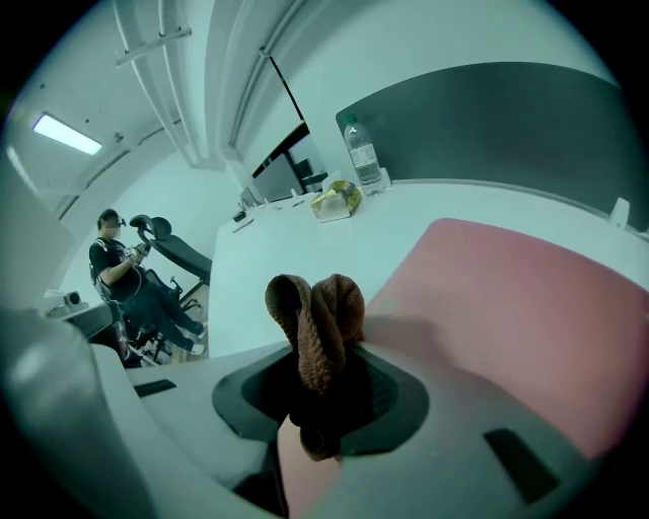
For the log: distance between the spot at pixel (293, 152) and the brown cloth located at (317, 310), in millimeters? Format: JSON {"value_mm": 1888}
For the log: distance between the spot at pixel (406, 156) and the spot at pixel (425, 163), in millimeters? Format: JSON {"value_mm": 53}
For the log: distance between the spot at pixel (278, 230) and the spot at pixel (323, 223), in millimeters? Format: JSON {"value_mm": 194}
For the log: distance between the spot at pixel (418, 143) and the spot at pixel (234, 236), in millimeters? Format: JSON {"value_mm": 925}
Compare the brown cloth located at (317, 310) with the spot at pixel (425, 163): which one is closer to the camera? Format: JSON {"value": "brown cloth located at (317, 310)"}
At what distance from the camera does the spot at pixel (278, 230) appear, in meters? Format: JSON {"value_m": 0.500}
